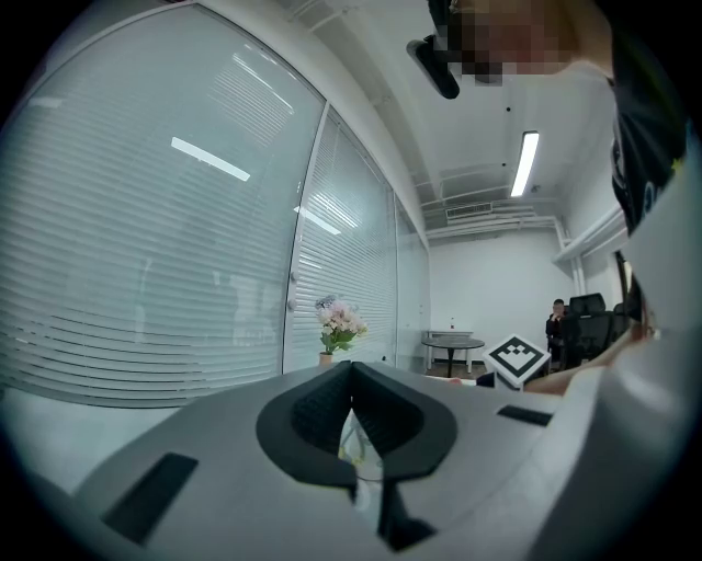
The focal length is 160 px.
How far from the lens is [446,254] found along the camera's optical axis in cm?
316.8

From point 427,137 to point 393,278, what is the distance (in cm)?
212.5

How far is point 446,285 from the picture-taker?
303.1cm

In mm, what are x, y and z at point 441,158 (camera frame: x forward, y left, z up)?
(2048, -1450, 1927)

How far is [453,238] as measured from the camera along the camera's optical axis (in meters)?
3.16

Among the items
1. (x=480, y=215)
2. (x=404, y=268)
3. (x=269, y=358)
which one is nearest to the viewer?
(x=269, y=358)

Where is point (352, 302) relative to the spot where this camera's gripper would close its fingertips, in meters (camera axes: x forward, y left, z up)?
(0.739, -0.010, -0.063)

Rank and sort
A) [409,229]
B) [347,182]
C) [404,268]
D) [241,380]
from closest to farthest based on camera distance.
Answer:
[241,380]
[347,182]
[404,268]
[409,229]

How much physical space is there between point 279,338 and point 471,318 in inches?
131.67

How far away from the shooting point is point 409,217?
208.3cm

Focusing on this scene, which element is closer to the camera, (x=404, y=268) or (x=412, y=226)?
(x=404, y=268)

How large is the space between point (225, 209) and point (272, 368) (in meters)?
0.50

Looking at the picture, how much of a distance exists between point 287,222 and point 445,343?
2056mm

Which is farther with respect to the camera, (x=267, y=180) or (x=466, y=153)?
(x=466, y=153)

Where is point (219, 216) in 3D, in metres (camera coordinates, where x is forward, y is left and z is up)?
(0.370, 0.355, 0.177)

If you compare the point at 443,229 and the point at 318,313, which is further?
the point at 443,229

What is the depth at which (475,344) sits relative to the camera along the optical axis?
1.48 metres

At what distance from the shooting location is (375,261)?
1.12m

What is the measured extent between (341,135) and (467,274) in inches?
125.88

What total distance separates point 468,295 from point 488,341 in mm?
942

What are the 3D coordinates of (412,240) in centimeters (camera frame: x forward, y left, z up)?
(218.6, -88.9, 56.0)

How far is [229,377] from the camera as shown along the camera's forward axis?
0.36 m

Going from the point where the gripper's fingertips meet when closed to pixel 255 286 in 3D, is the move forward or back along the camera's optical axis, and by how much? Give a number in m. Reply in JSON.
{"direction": "forward", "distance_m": 0.345}

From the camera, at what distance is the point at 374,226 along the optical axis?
3.817ft

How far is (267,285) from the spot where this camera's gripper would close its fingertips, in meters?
0.46

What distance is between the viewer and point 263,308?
47.2cm

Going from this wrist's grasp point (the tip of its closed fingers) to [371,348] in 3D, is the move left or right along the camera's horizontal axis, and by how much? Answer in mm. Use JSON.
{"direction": "right", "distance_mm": 129}
